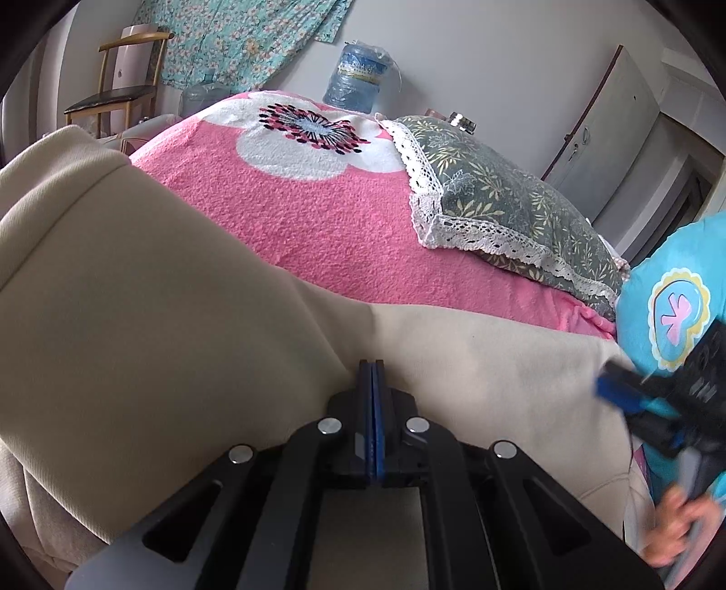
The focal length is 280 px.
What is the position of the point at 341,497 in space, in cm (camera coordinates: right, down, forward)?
(-0.8, 6.4, 7.8)

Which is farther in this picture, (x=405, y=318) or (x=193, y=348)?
(x=405, y=318)

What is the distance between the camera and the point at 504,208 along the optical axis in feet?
0.760

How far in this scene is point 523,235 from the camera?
0.239 m

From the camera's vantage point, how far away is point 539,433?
0.121 m

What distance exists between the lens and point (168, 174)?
0.468 ft

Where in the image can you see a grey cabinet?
(612, 135)

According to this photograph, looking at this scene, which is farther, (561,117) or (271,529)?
(561,117)

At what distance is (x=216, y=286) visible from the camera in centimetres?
8.9

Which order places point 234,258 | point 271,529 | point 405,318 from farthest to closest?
point 405,318
point 234,258
point 271,529

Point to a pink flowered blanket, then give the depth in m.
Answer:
(326, 218), 0.178 m

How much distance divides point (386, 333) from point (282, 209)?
4.03 inches

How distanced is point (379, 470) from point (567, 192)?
2305 mm

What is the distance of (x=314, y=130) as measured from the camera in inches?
10.53

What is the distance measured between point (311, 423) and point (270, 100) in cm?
37.6

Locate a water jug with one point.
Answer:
(358, 77)

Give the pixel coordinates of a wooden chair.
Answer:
[118, 90]

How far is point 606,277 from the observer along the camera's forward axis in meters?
0.342

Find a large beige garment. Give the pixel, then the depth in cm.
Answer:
[181, 318], 7.7 cm

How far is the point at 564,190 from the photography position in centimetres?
156.6

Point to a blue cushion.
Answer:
(672, 295)

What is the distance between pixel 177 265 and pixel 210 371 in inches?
1.49

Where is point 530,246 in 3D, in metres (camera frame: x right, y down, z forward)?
(0.165, -0.061, 0.242)
